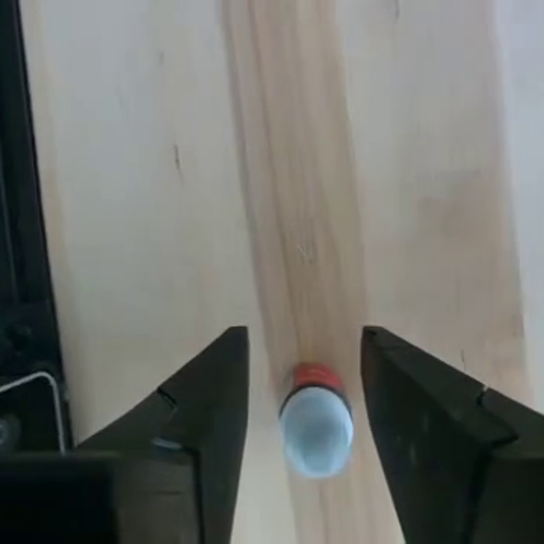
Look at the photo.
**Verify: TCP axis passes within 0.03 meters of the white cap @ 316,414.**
Yep.

